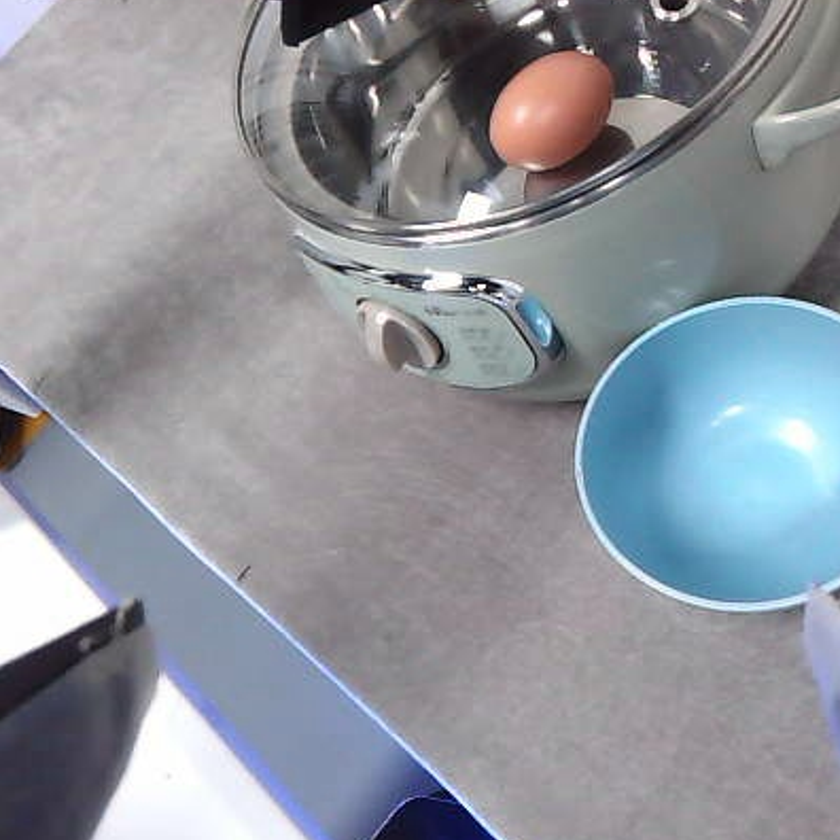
[INFO] the brown egg located at (550, 111) up/down offset (gripper frame): up 5.7 cm
[INFO] gripper lateral delta to the brown egg located at (550, 111): right 2.6 cm
[INFO] depth of the brown egg located at (550, 111): 40.5 cm
